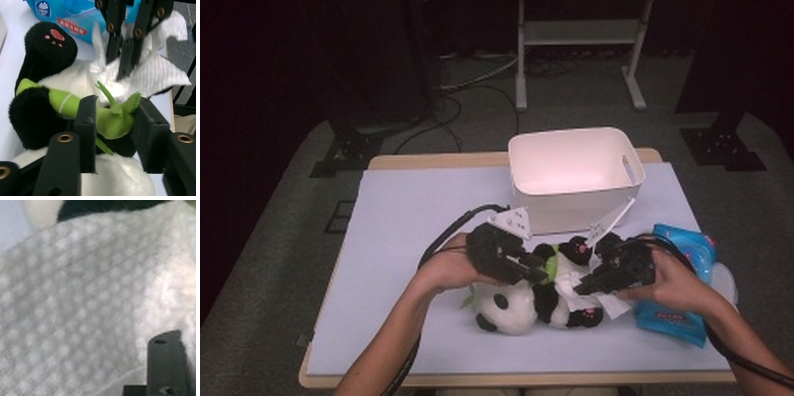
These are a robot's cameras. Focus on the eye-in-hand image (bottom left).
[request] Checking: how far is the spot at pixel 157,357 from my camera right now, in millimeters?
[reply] 85 millimeters
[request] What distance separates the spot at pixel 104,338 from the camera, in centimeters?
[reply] 9 centimeters
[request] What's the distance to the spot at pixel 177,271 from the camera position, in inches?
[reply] 4 inches
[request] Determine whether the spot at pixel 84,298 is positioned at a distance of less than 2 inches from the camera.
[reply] no
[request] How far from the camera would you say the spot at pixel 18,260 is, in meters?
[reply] 0.08 meters
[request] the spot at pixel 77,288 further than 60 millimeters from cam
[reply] yes
